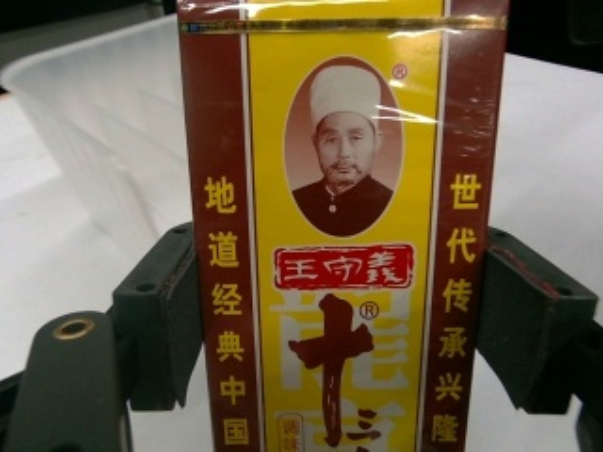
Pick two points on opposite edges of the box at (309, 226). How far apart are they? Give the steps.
Actual size ≈ 5.3 cm
Edge pixels: (195, 226), (485, 226)
Size in pixels = 485 − 195 = 290 px
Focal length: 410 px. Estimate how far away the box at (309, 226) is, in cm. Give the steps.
Depth = focal length × actual size / size in pixels = 410 × 5.3 / 290 = 7.5 cm
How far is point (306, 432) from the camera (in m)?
0.09
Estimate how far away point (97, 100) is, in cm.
23.4
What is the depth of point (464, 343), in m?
0.08
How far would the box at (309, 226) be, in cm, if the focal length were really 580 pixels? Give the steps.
Depth = focal length × actual size / size in pixels = 580 × 5.3 / 290 = 10.6 cm
